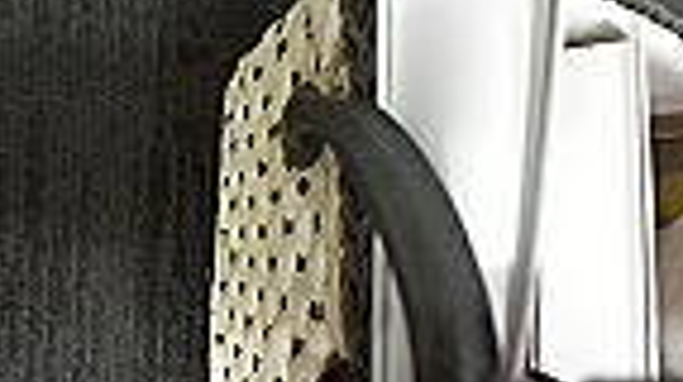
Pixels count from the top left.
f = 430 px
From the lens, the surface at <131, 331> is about 10.6 inches away.
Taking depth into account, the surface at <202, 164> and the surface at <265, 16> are 4.6 inches apart.
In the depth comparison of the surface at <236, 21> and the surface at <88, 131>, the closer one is the surface at <88, 131>.
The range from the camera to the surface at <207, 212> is 11.5 inches.
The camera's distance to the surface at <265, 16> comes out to 12.3 inches.
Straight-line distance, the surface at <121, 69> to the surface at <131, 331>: 6.5 inches.
